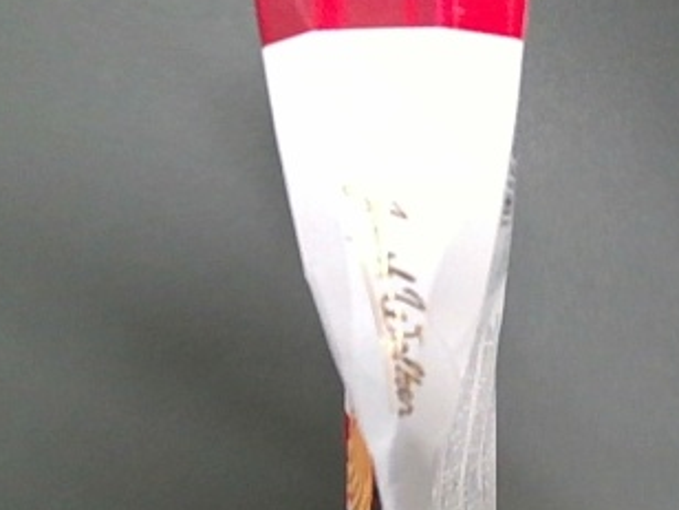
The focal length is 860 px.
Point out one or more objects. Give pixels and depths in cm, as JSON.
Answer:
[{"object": "red cookie box", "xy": [393, 250], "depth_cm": 12.7}]

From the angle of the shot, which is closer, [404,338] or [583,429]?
[404,338]

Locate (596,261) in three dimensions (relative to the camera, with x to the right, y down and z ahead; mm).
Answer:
(89, 2, 289)

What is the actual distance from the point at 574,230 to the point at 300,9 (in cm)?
18.0

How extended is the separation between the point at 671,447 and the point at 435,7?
222mm

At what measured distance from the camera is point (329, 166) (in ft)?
0.424

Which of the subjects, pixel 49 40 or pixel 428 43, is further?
pixel 49 40

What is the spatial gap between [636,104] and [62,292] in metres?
0.202

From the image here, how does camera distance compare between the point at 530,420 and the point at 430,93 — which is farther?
the point at 530,420

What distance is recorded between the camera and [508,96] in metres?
0.127

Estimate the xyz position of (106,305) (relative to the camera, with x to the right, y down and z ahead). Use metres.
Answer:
(-0.076, 0.017, 0.297)

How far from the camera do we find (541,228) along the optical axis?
0.288 m

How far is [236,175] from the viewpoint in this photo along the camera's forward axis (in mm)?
292

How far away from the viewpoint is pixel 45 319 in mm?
299

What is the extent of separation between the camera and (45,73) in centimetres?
29.2

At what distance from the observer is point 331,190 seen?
0.424 feet

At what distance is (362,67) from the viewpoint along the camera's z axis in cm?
12.9

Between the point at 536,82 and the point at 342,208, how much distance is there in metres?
0.177
